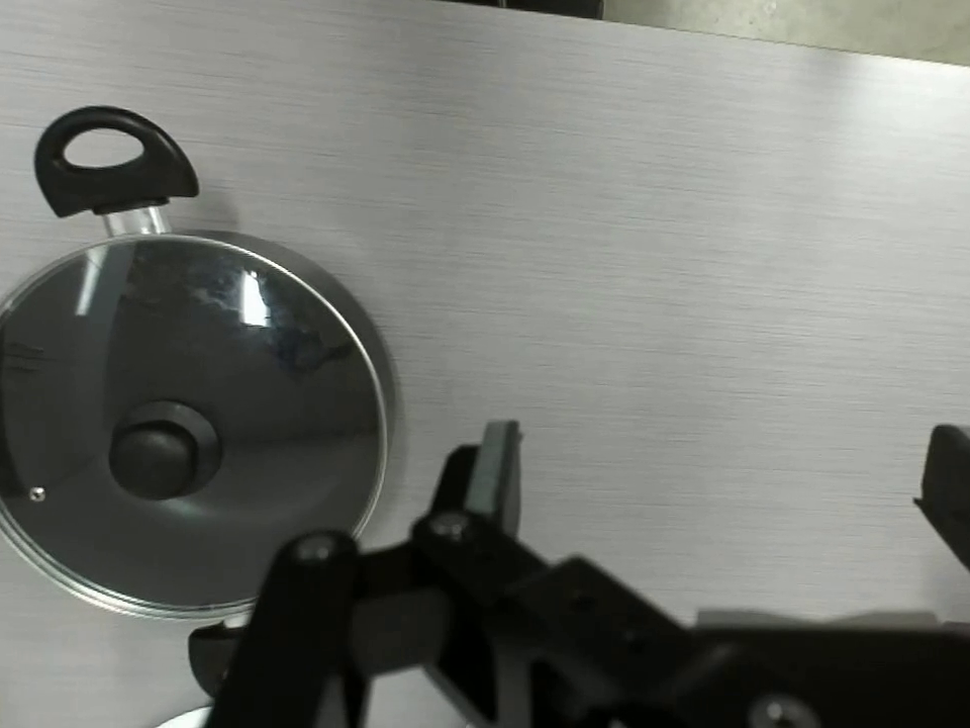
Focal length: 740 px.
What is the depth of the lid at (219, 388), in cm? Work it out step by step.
Real size ~ 24.9 cm
Edges: (5, 532), (337, 310)
Size in pixels = sqrt((337 - 5)**2 + (532 - 310)**2) = 399 px
Distance = focal length * real size / size in pixels = 740 * 24.9 / 399 = 46.2 cm
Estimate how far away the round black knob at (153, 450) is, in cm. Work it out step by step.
Real size ~ 4.2 cm
Edges: (153, 423), (153, 499)
Size in pixels = 499 - 423 = 76 px
Distance = focal length * real size / size in pixels = 740 * 4.2 / 76 = 40.9 cm
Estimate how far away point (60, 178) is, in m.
0.410
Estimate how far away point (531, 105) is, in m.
0.536
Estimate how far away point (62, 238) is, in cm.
51.6
